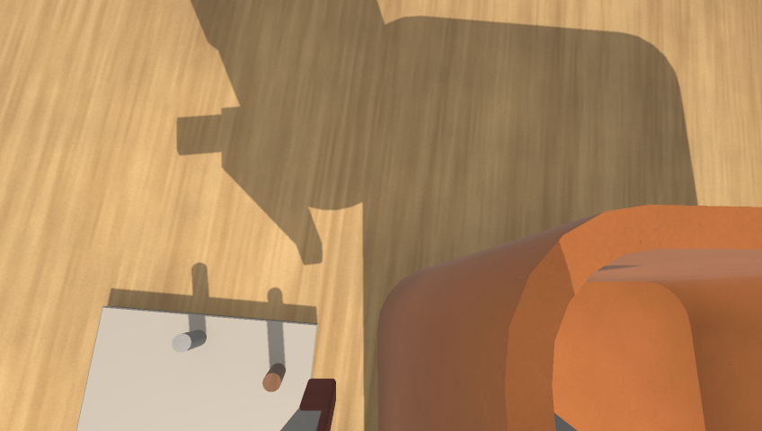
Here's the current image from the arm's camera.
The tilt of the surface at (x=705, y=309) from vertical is 0 degrees.
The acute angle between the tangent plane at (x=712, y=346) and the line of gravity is 0 degrees.
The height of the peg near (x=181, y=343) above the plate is 0.9 inches.
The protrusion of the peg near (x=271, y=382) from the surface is 1.1 inches.
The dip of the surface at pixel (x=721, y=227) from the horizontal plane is 0 degrees.
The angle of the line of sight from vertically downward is 14 degrees.
